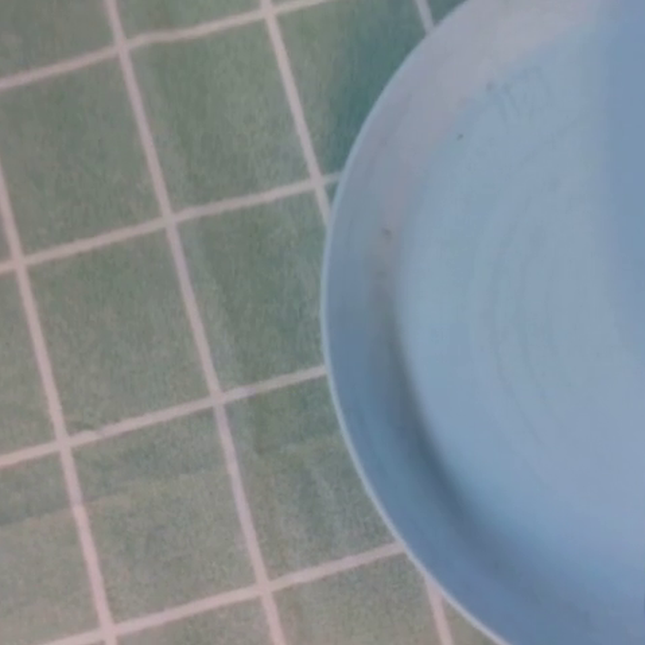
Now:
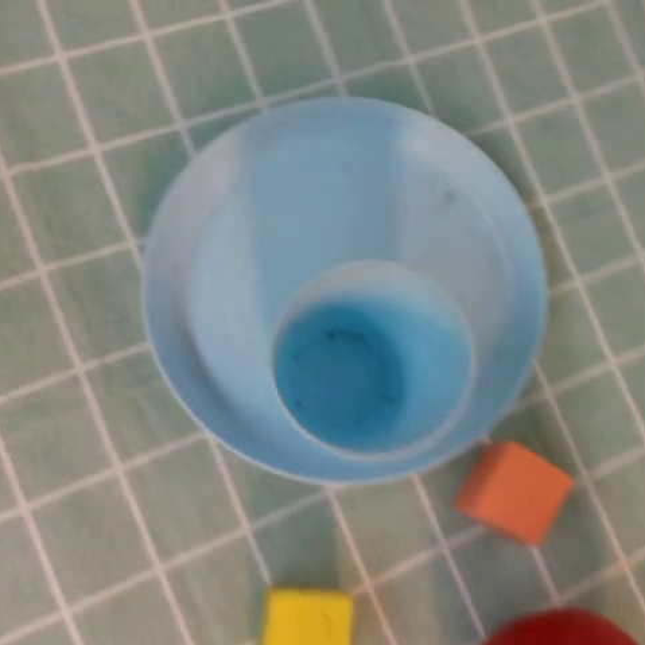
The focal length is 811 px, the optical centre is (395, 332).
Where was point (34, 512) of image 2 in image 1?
[123, 640]
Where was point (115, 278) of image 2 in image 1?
[286, 242]
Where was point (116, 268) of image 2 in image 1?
[289, 223]
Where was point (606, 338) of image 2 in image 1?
out of view
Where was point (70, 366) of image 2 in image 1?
[203, 393]
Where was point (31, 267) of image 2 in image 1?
[154, 212]
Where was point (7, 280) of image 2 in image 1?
[112, 235]
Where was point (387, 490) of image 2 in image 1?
out of view
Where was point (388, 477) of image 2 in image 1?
out of view
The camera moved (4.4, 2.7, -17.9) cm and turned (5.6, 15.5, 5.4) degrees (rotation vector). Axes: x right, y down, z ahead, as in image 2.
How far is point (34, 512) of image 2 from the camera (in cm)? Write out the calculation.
In image 1: (123, 640)
Lens distortion: small
With the camera's turn undone = (123, 640) rotated by (-5.6, -15.5, -5.4) degrees = (-132, 828)
Parallax in y = 828 - 512 = 316 px
Pixels from centre = 828 - 332 = 496 px
Depth = (focal length * move down - pixels from centre * move ahead) / parallax = (811 * 2.7 - 496 * (-17.9)) / 316 = (2189.7 - (-8878.4)) / 316 = 11068.1 / 316 = 35.0 cm
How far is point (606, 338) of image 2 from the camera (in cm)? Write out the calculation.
In image 1: out of view, so can't triangulate
Estimated depth ≈ 42.3 cm
